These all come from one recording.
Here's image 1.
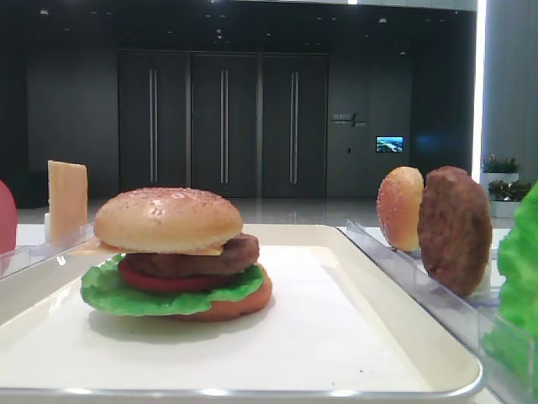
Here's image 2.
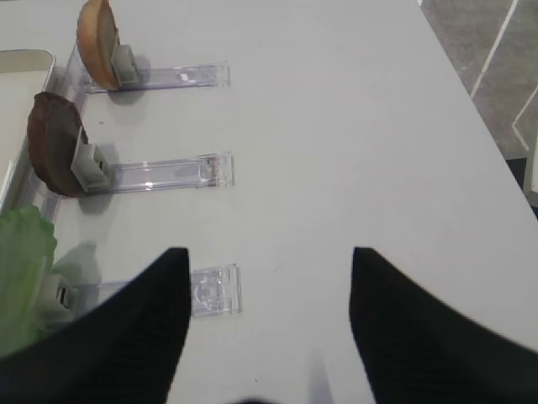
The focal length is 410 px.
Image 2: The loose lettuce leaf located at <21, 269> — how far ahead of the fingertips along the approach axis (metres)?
~0.134 meters
